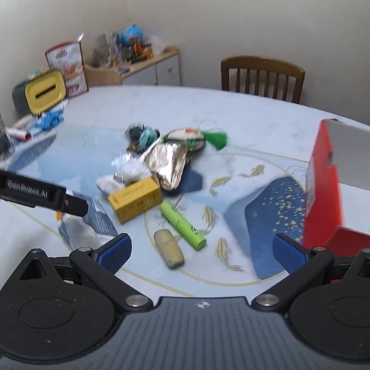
Give me the width of the yellow box at (134, 198), please. Give it in m. Just the number. 0.043
What distance is the beige oval case at (169, 249) from the camera at? Give it in m. Just the number. 0.245
Find the depth of the wooden chair at (261, 65). Give it in m. Just the number. 1.027
